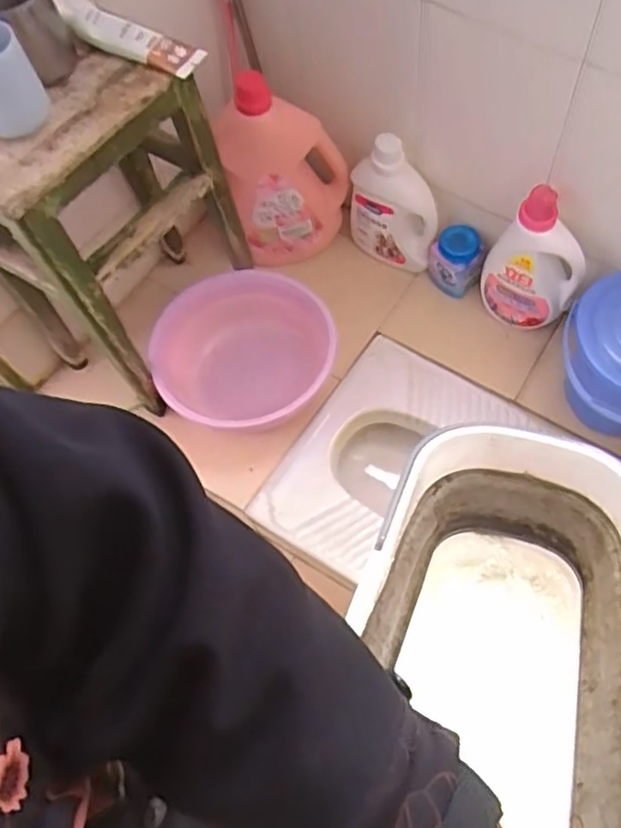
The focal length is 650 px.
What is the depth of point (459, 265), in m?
1.202
